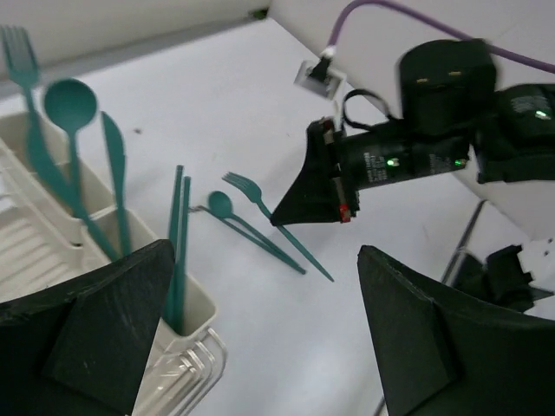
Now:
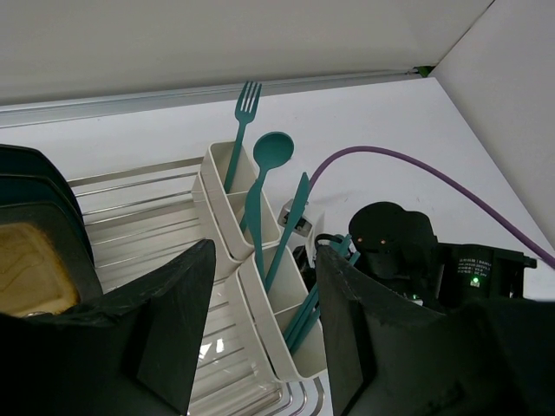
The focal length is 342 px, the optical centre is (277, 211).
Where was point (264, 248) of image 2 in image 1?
[96, 218]
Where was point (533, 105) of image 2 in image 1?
[362, 19]
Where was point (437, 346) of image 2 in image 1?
on the gripper
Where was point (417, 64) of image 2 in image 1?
[249, 8]
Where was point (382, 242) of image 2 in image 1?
moved
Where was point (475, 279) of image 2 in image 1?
moved
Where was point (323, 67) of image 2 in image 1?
[148, 28]
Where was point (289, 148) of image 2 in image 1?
[90, 98]
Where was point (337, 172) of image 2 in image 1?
[197, 131]
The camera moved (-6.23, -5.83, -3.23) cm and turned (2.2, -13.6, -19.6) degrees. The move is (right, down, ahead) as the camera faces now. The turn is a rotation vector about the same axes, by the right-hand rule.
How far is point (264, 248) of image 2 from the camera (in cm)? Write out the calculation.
Match in image 1: (96, 218)
Lens distortion: small
Corrected for the turn = (96, 218) rotated by (-2.2, 13.6, 19.6) degrees = (194, 187)
Shift in x = 194 - 264 = -70 px
Pixels from centre = 194 - 277 = -83 px
Depth = (focal length * move right - pixels from centre * move ahead) / shift = (342 * (-6.23) - (-83) * (-3.23)) / (-70) = (-2130.66 - 268.09) / (-70) = -2398.75 / (-70) = 34.3 cm
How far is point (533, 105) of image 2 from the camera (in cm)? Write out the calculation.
Match in image 1: (362, 19)
Lens distortion: small
Corrected for the turn = (362, 19) rotated by (-2.2, 13.6, 19.6) degrees = (517, 72)
Shift in y = 72 - 105 = -33 px
Pixels from centre = 72 - 211 = -139 px
Depth = (focal length * move down - pixels from centre * move ahead) / shift = (342 * (-5.83) - (-139) * (-3.23)) / (-33) = (-1993.86 - 448.97) / (-33) = -2442.83 / (-33) = 74.0 cm
